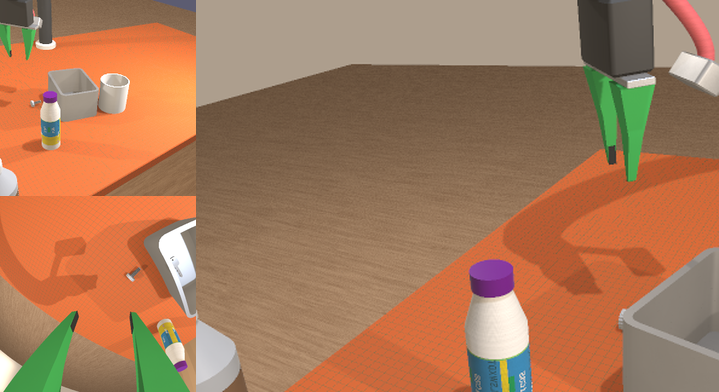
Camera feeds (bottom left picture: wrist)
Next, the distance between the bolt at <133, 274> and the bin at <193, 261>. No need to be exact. approx. 14 centimetres
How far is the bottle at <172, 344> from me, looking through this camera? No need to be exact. approx. 17 centimetres
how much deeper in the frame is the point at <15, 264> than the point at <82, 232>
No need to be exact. approx. 5 centimetres
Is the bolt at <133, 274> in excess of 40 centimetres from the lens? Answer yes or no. no
